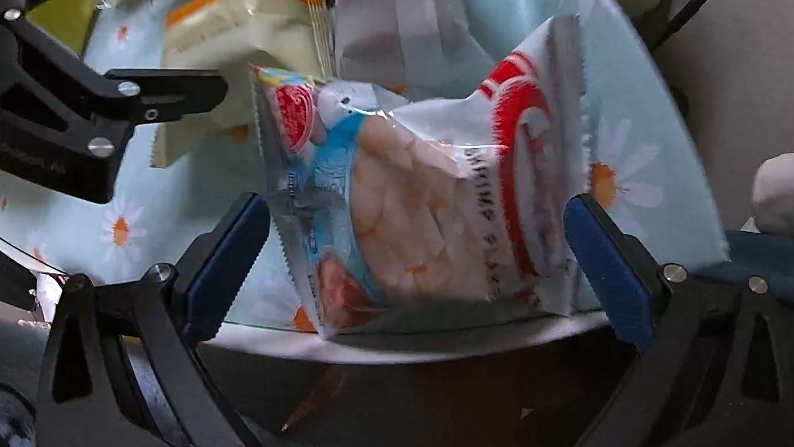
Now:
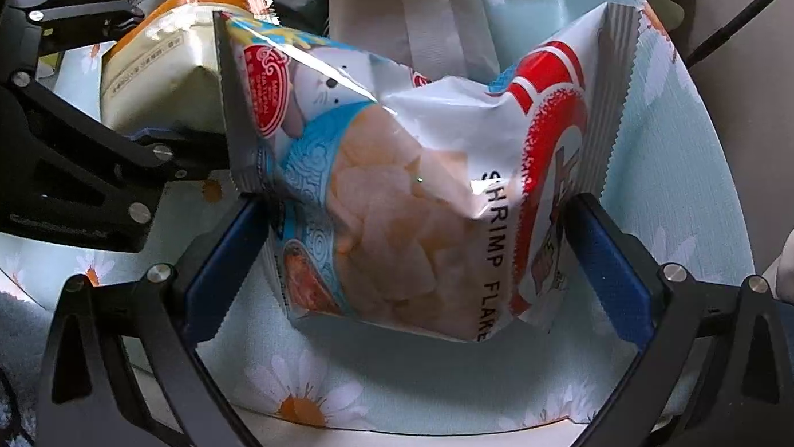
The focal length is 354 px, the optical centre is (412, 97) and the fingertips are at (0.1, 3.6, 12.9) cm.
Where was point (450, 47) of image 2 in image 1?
[429, 22]
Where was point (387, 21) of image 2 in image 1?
out of view
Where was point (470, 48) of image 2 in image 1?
[445, 20]
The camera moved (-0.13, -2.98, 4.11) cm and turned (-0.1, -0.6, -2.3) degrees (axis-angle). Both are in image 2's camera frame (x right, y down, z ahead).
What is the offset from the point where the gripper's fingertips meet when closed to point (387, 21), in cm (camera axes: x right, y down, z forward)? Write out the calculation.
In image 1: out of view, so can't triangulate
Estimated depth ≈ 13.6 cm
Right of the camera = (x − centre x) × depth / focal length = (387 − 412) × 13.6 / 354 = -1.0 cm
Down from the camera = (y − centre y) × depth / focal length = (21 − 97) × 13.6 / 354 = -2.9 cm
Offset = (right, down, depth) − fingertips = (-1.0, -2.9, 13.6) − (0.1, 3.6, 12.9) = (-1.1, -6.5, 0.7) cm
Would the fingertips close on that exact spot? no
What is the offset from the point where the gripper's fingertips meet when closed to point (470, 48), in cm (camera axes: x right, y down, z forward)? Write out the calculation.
In image 1: (445, 20)
Lens distortion: too large to triangulate
Estimated depth ≈ 13.2 cm
Right of the camera = (x − centre x) × depth / focal length = (470 − 412) × 13.2 / 354 = 2.2 cm
Down from the camera = (y − centre y) × depth / focal length = (48 − 97) × 13.2 / 354 = -1.8 cm
Offset = (right, down, depth) − fingertips = (2.2, -1.8, 13.2) − (0.1, 3.6, 12.9) = (2.1, -5.4, 0.3) cm
Would the fingertips close on that exact spot? no
